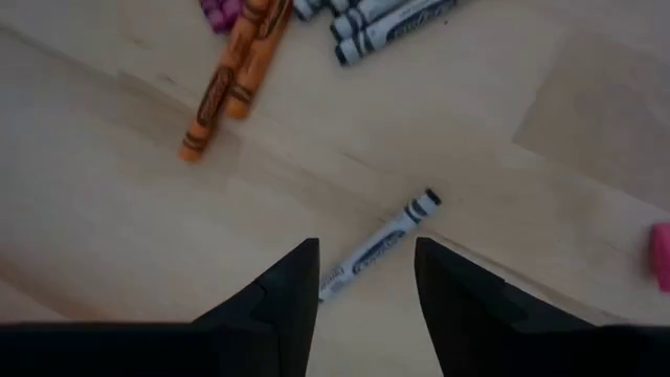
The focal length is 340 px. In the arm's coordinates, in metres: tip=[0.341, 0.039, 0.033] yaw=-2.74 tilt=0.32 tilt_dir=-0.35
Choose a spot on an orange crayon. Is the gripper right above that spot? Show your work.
Orange crayon: at (199, 132)
Where the gripper would land: (383, 217)
Offset right in the image: about -0.084 m
Offset up in the image: about 0.038 m
Image right, in the arm's axes = (cos(yaw), sin(yaw)) = (cos(-2.74), sin(-2.74)) = (-0.920, -0.391)
Image up, in the arm's axes = (-sin(yaw), cos(yaw)) = (0.391, -0.920)
Move = offset right * image right + offset up * image up = -0.084 * (-0.920, -0.391) + 0.038 * (0.391, -0.920) = (0.092, -0.002) m
New position = tip + move = (0.341, 0.039) + (0.092, -0.002) = (0.433, 0.037) m
Distance to move = sqrt(0.092^2 + (-0.002)^2) = 0.092 m
Lined up (within 0.02 m)? 0.092 >= 0.02, so no
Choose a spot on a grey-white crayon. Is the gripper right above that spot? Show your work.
Grey-white crayon: at (422, 207)
Where the gripper would land: (383, 217)
Offset right in the image: about 0.016 m
Offset up in the image: about 0.006 m
Image right, in the arm's axes = (cos(yaw), sin(yaw)) = (cos(-2.74), sin(-2.74)) = (-0.920, -0.391)
Image up, in the arm's axes = (-sin(yaw), cos(yaw)) = (0.391, -0.920)
Move = offset right * image right + offset up * image up = 0.016 * (-0.920, -0.391) + 0.006 * (0.391, -0.920) = (-0.012, -0.012) m
New position = tip + move = (0.341, 0.039) + (-0.012, -0.012) = (0.329, 0.027) m
Distance to move = sqrt((-0.012)^2 + (-0.012)^2) = 0.017 m
Lined up (within 0.02 m)? 0.017 < 0.02, so yes
